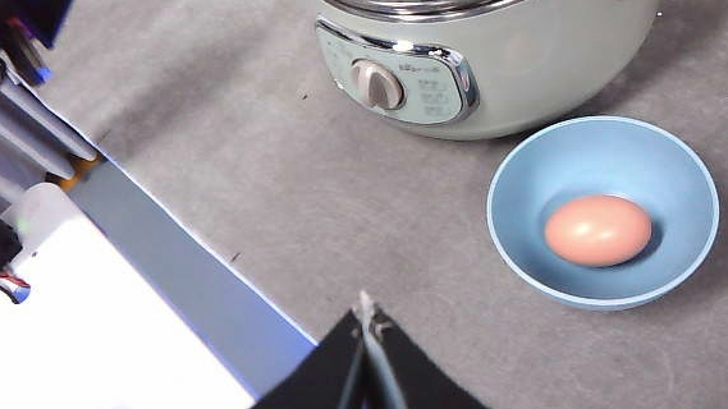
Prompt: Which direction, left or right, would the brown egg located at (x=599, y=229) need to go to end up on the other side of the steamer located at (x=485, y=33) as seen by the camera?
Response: left

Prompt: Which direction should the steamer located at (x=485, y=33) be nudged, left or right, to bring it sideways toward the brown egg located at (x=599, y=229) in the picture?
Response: right

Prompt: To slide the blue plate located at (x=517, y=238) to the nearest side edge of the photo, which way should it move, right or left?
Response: right

